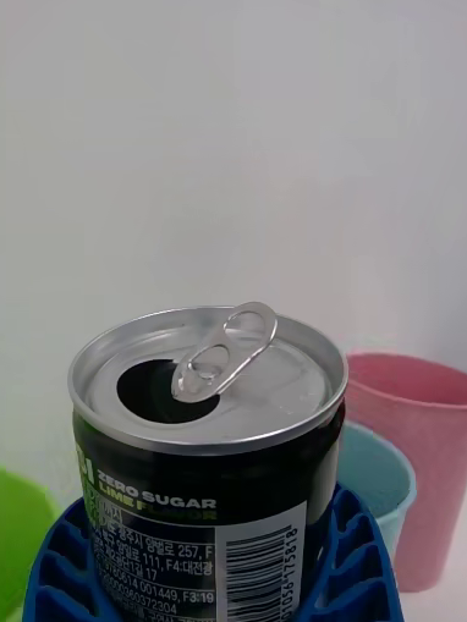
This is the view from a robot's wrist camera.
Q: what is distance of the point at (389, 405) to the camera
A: 467 millimeters
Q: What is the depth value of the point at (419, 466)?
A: 470 millimeters
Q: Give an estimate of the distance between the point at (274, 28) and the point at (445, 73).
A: 393 millimeters
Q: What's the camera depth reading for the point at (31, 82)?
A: 357 millimeters
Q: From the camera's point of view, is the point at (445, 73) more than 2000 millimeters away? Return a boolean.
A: false
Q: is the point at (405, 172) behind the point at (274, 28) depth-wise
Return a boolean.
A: true
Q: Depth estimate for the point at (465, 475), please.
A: 494 millimeters
